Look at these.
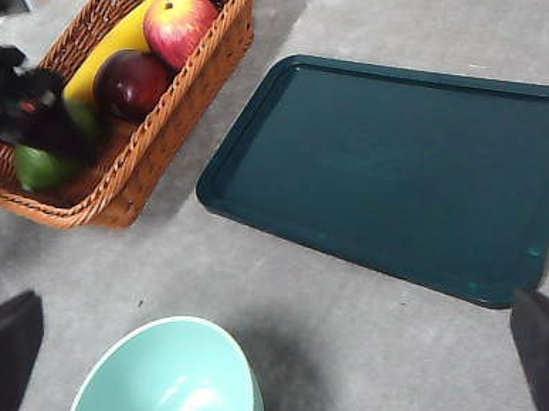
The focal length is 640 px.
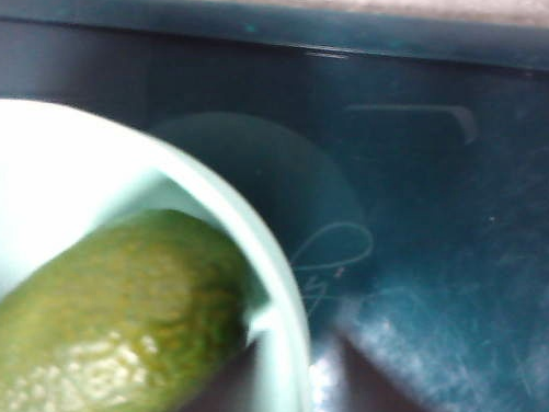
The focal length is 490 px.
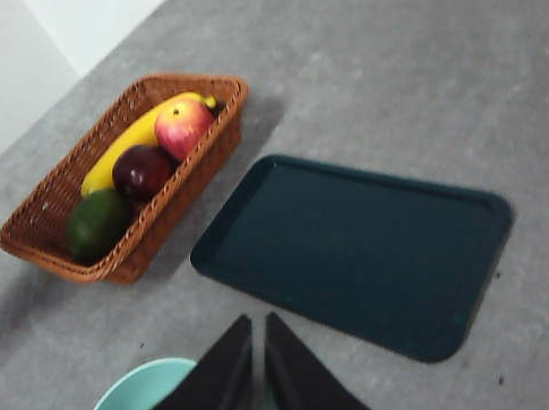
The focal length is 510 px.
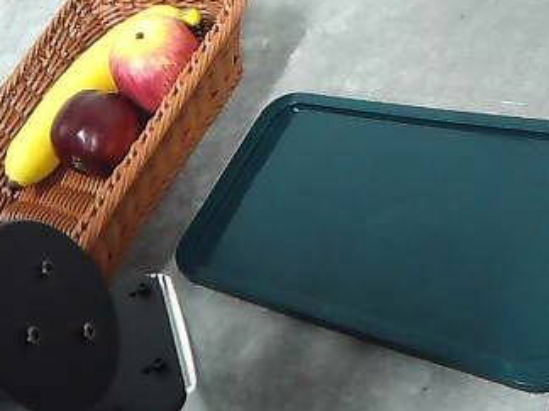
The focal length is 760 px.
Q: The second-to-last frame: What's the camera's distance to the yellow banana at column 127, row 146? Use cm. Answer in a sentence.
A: Relative to the camera, the yellow banana at column 127, row 146 sits at a depth of 59.4 centimeters.
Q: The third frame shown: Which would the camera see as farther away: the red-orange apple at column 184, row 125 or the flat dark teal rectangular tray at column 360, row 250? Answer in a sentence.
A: Between the red-orange apple at column 184, row 125 and the flat dark teal rectangular tray at column 360, row 250, the object deeper in the scene is the red-orange apple.
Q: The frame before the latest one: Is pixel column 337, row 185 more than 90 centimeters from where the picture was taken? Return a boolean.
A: False
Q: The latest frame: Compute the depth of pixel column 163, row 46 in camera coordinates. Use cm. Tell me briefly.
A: Pixel column 163, row 46 sits 55.6 centimeters from the camera.
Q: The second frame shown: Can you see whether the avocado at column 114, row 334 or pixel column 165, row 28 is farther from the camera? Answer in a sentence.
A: Comparing the avocado at column 114, row 334 with pixel column 165, row 28, the object at greater depth is pixel column 165, row 28.
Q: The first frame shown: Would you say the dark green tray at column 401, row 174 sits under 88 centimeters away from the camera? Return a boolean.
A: True
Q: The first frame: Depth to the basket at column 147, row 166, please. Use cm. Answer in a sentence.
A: The picture puts the basket at column 147, row 166 at a depth of 51.7 centimeters.
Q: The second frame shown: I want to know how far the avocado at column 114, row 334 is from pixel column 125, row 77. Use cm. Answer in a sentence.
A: As the crow flies, the avocado at column 114, row 334 to pixel column 125, row 77 is 8.3 centimeters.
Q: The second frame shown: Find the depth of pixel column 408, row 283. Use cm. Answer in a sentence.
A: The estimated depth of pixel column 408, row 283 from the camera is 13.7 centimeters.
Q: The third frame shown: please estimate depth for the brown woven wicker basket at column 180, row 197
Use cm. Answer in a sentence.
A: The brown woven wicker basket at column 180, row 197 lies at roughly 53.9 centimeters from the camera.
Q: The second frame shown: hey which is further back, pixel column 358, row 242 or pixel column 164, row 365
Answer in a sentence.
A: Between pixel column 358, row 242 and pixel column 164, row 365, the greater distance from the camera belongs to pixel column 358, row 242.
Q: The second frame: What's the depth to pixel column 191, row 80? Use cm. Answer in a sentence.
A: From the lens, pixel column 191, row 80 is about 14.3 centimeters away.
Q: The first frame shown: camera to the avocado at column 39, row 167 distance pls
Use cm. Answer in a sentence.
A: The avocado at column 39, row 167 appears at a camera distance of 53.1 centimeters.
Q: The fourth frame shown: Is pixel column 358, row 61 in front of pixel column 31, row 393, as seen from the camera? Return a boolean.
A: False
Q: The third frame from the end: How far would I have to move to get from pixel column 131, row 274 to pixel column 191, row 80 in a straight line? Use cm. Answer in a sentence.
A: Going straight from pixel column 131, row 274 to pixel column 191, row 80 covers 6.5 centimeters.
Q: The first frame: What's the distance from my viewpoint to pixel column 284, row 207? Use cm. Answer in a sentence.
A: The camera is separated from pixel column 284, row 207 by 47.3 centimeters.
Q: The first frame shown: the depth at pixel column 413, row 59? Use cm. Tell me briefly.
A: Pixel column 413, row 59 is at a depth of 50.4 centimeters.
